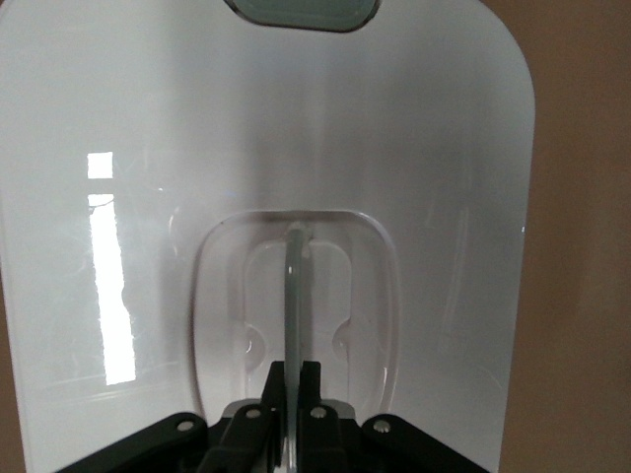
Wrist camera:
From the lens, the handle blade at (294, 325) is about 181 mm away.
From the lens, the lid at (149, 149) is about 207 mm away.
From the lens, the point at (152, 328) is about 220 mm away.
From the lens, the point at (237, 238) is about 217 mm away.
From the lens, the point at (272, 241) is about 216 mm away.
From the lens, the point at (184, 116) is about 208 mm away.
